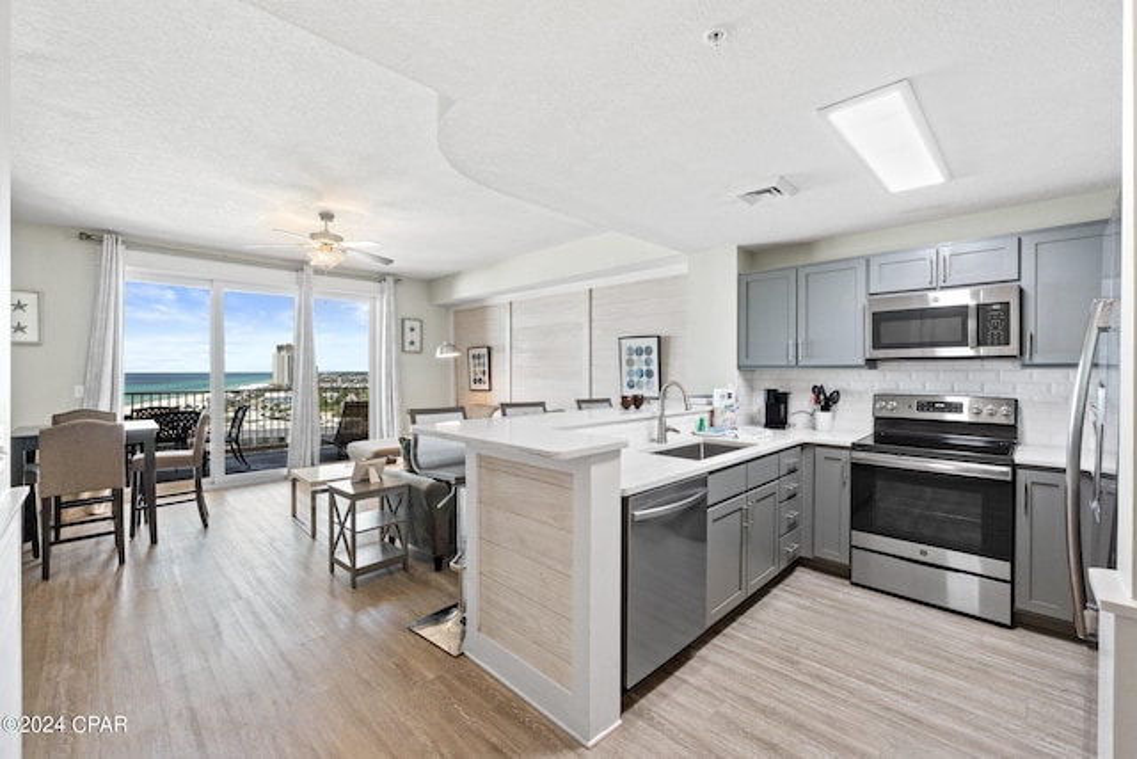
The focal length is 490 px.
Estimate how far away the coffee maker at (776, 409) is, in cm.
397.7
